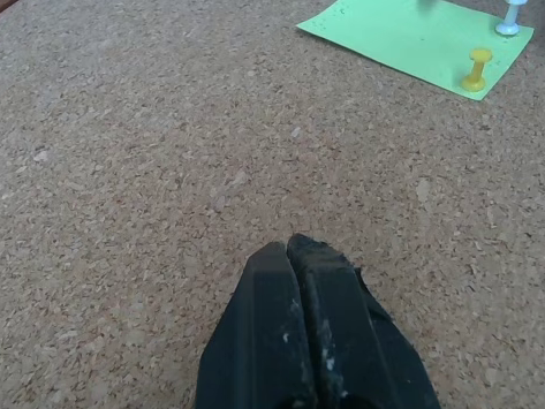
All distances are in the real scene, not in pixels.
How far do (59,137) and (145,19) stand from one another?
0.258 feet

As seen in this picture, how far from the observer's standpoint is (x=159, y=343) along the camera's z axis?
96 millimetres

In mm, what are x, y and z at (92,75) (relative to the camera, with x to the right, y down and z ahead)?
(-66, -48, 165)

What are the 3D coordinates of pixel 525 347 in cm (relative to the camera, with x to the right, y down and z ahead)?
(5.2, 3.0, 9.4)

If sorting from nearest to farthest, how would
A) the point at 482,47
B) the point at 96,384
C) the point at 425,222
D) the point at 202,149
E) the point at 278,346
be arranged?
the point at 278,346 < the point at 96,384 < the point at 425,222 < the point at 202,149 < the point at 482,47

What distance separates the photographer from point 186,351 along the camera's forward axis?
95 millimetres

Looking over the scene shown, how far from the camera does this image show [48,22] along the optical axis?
196mm

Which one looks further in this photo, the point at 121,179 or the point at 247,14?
the point at 247,14

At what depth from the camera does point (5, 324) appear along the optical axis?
0.100m

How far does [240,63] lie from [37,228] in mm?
92

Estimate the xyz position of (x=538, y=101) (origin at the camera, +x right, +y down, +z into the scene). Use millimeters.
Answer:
(85, -33, 148)

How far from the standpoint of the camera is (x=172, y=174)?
0.427 feet

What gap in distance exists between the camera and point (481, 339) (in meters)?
0.096

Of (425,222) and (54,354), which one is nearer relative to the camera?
(54,354)

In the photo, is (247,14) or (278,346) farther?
(247,14)

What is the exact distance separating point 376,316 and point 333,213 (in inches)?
1.87

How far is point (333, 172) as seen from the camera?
12.9 centimetres

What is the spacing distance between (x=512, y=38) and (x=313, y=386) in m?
0.166

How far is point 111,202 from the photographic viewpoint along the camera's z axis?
0.405ft

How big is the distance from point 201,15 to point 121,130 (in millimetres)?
78

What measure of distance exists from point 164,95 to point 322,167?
6.3cm

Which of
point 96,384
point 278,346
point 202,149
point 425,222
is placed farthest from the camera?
point 202,149

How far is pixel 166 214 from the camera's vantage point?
0.120m
